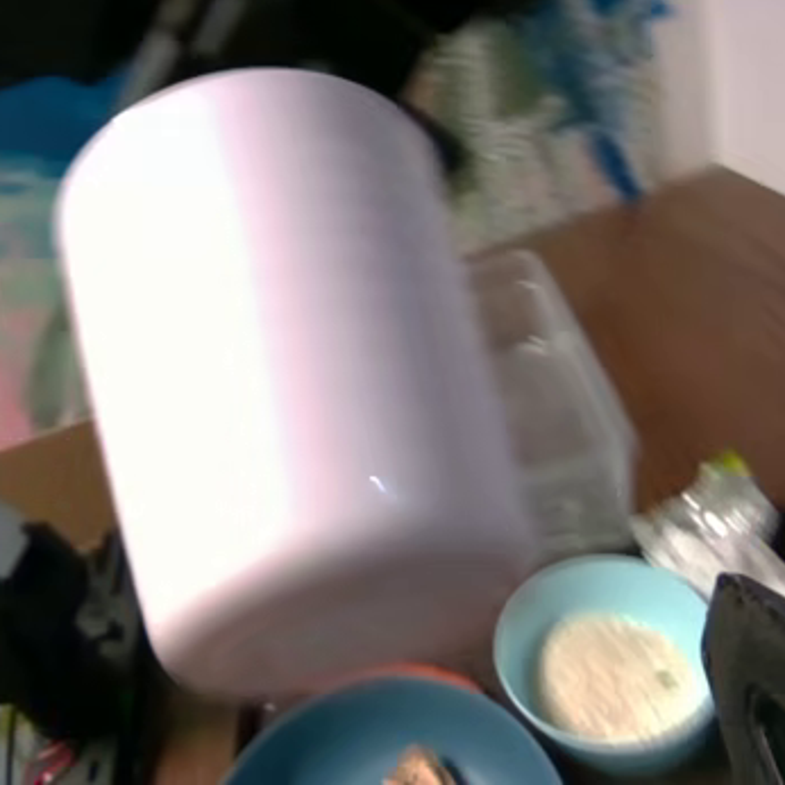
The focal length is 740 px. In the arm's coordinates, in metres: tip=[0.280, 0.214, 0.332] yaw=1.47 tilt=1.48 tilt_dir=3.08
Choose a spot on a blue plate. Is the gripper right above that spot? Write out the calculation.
Blue plate: at (332, 743)
Going straight down, the gripper lands at: (352, 643)
Error right in the image ≈ -0.119 m
Error up in the image ≈ 0.193 m (measured parallel to the ground, though from here the point appears below the landing spot)
Image right, in the arm's axes = (cos(yaw), sin(yaw)) = (cos(1.47), sin(1.47)) = (0.101, 0.995)
Image up, in the arm's axes = (-sin(yaw), cos(yaw)) = (-0.995, 0.101)
Move = error right · image right + error up · image up = -0.119 · (0.101, 0.995) + 0.193 · (-0.995, 0.101) = (-0.204, -0.099) m
Target = tip + move = (0.280, 0.214) + (-0.204, -0.099) = (0.076, 0.115) m
Length of the move = √((-0.204)² + (-0.099)²) = 0.227 m
Lined up (within 0.02 m)? 0.227 ≥ 0.02, so no
